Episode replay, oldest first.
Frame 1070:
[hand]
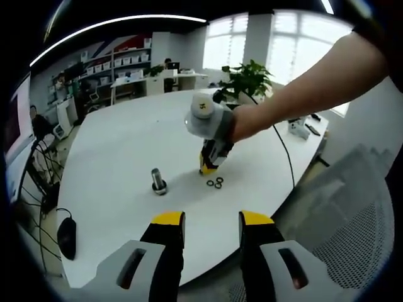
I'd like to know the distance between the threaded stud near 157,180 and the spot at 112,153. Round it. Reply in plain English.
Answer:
Close to 26 centimeters.
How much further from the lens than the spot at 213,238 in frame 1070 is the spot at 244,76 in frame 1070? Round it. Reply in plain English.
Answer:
The gap is 59 centimeters.
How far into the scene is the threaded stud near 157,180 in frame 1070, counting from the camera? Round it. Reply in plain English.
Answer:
Roughly 26 centimeters from the viewpoint.
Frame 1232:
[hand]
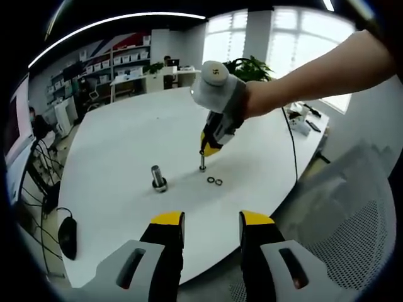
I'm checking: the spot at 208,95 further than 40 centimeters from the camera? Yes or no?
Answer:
No
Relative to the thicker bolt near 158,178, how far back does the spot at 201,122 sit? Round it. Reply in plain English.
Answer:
By about 30 centimeters.
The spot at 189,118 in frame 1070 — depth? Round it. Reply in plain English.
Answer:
It's about 23 centimeters away.
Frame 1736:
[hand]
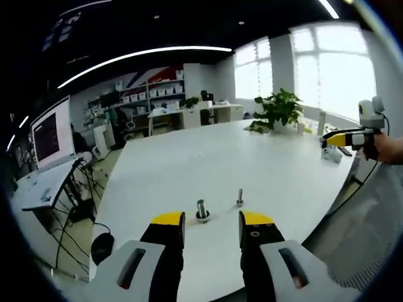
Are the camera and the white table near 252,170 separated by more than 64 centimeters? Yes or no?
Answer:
No
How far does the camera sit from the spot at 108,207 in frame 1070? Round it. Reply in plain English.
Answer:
The camera is 23 centimeters from the spot at 108,207 in frame 1070.
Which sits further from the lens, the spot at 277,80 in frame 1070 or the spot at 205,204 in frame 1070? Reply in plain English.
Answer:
Looks like the spot at 277,80 in frame 1070.
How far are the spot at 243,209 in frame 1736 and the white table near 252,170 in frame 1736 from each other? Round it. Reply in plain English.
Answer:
~21 centimeters
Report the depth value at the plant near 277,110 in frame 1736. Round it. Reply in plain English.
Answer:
It's roughly 81 centimeters from the lens.
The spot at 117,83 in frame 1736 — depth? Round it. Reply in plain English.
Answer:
About 367 centimeters from the camera.
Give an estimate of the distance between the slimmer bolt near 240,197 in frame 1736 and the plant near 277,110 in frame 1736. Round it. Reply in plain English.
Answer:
I get 74 centimeters.
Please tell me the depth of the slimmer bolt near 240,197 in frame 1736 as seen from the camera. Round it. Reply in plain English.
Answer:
It's 34 centimeters away.
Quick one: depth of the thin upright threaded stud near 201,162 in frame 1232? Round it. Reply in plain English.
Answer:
33 centimeters from the camera.
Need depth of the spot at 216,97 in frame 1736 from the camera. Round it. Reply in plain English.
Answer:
519 centimeters or so.
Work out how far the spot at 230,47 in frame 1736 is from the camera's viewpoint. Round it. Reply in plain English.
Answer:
Roughly 352 centimeters.
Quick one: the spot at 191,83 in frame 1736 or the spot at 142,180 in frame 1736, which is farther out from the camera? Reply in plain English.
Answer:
That would be the spot at 191,83 in frame 1736.
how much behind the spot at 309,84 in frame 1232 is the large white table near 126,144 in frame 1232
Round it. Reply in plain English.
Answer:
Roughly 26 centimeters farther from the camera.
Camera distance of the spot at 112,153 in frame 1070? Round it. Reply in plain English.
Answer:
Around 37 centimeters.
